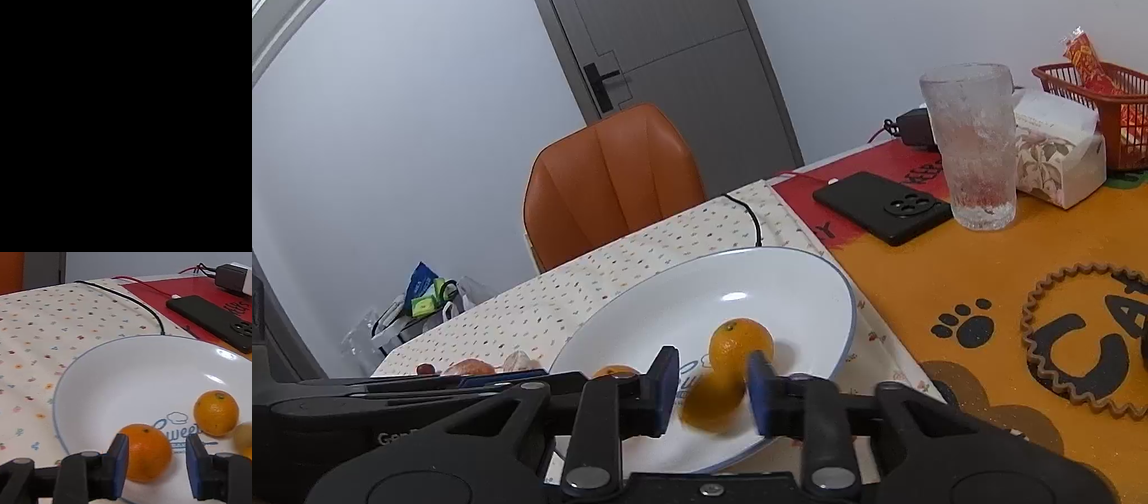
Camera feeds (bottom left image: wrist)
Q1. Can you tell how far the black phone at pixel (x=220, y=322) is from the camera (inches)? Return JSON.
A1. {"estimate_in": 17.3}

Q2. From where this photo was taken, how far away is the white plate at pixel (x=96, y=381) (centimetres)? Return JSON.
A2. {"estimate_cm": 28.0}

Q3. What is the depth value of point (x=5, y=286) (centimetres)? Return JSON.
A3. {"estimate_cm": 81.4}

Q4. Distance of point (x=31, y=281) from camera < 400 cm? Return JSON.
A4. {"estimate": true}

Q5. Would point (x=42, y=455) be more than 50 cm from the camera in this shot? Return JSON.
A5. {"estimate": false}

